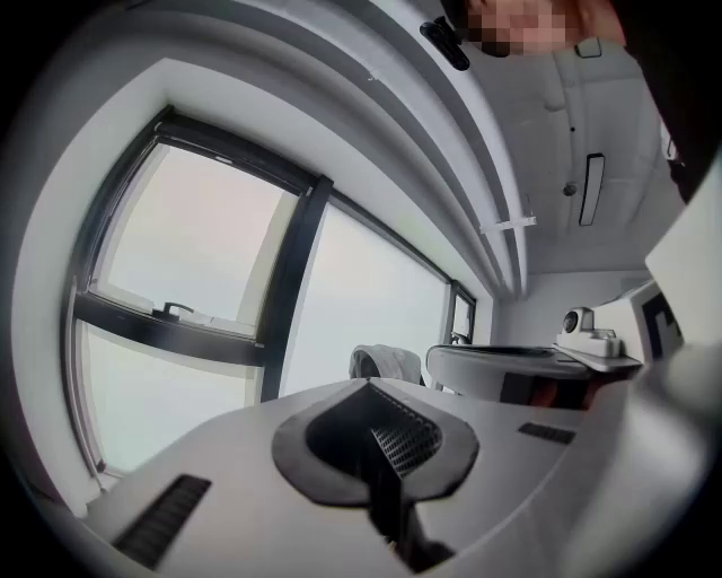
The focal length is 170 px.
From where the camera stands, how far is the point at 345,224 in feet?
3.12

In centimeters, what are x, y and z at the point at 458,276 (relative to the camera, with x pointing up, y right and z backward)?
(15.1, 98.2, -162.3)

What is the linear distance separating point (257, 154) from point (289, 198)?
26.1cm

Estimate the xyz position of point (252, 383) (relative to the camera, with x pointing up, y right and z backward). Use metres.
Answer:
(-0.400, -0.480, -0.605)

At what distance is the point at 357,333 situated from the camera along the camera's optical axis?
3.236 feet

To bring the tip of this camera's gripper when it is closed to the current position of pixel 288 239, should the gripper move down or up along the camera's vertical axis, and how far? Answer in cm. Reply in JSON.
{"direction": "up", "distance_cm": 27.7}

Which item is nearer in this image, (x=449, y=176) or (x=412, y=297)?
(x=449, y=176)

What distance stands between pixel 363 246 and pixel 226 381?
99.2 centimetres

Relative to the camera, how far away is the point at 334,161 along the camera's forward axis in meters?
0.67

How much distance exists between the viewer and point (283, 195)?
2.368ft

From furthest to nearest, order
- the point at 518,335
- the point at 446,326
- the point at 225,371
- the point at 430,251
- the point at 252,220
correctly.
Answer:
the point at 518,335 → the point at 446,326 → the point at 430,251 → the point at 252,220 → the point at 225,371

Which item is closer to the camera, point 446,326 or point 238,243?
point 238,243

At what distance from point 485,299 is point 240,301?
2.65 m

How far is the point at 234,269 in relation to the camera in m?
0.61

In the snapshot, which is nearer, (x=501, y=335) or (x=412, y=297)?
(x=412, y=297)

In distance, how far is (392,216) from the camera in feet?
3.28

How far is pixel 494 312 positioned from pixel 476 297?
0.38m

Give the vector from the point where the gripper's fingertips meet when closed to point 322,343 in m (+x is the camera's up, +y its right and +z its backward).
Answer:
(-0.221, -0.221, -0.734)

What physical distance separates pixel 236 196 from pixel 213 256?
28.1cm

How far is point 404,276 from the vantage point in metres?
1.27

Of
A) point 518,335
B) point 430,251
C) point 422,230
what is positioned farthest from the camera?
point 518,335

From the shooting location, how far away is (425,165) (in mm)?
789

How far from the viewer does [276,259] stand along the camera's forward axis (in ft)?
2.25

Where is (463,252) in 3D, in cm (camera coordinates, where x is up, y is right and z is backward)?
(31.5, 81.6, -126.3)

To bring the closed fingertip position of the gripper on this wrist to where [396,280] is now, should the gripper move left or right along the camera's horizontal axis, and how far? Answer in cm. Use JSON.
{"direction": "right", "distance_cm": 23.1}

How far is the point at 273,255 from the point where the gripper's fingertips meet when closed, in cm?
75.6

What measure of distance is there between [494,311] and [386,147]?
2453mm
